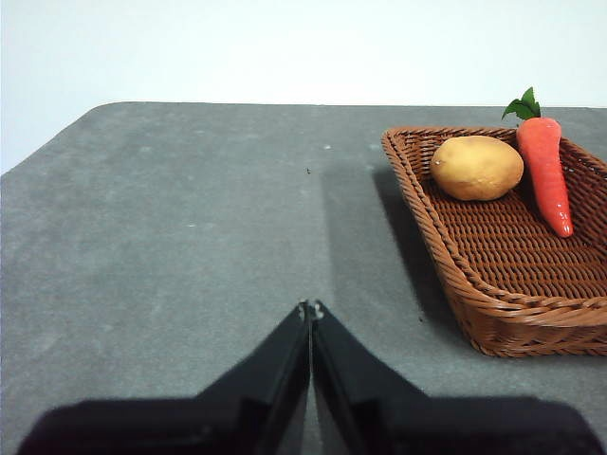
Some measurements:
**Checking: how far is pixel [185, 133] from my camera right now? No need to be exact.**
596 millimeters or so.

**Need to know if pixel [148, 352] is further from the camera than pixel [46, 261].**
no

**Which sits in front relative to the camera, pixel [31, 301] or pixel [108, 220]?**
Pixel [31, 301], it seems.

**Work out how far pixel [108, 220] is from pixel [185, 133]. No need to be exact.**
Roughly 240 millimeters.

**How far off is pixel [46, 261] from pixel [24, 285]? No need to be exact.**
About 31 millimeters apart.

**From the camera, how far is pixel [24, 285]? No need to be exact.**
Estimated at 313 millimeters.

